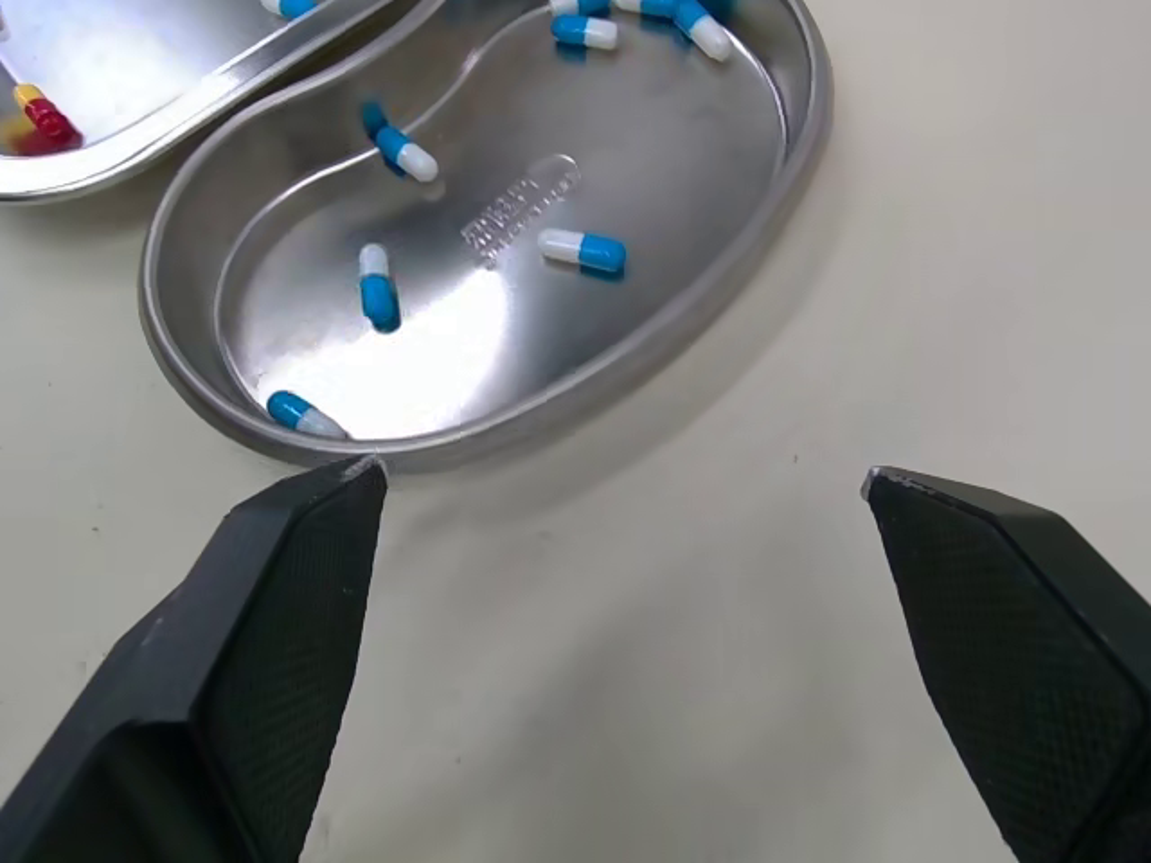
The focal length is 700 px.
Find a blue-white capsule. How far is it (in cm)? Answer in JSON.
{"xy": [601, 252], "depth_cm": 17.1}
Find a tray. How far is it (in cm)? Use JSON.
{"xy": [660, 148], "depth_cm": 19.2}
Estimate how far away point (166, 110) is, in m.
0.17
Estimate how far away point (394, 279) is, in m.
0.18
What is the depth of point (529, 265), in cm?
18.1
